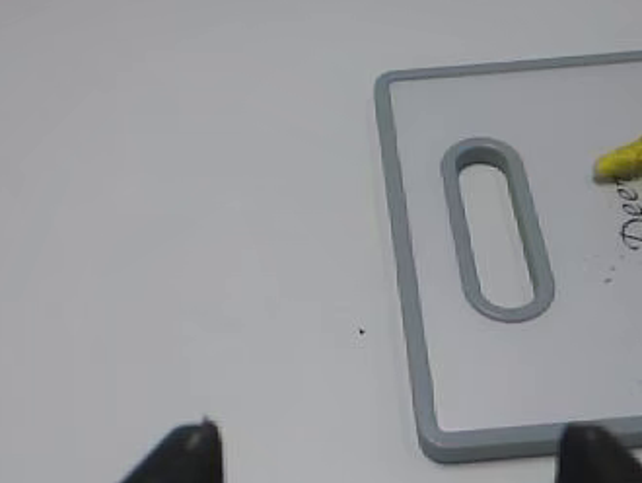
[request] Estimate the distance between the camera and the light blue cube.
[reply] This image doesn't seem to have a light blue cube in it.
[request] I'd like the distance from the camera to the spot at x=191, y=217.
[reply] Maybe 46.5 centimetres.
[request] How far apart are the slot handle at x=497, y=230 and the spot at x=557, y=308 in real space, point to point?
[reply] About 5.1 centimetres.
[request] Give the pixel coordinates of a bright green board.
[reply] I can't spot any bright green board.
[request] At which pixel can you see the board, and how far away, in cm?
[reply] x=415, y=293, 41.9 centimetres
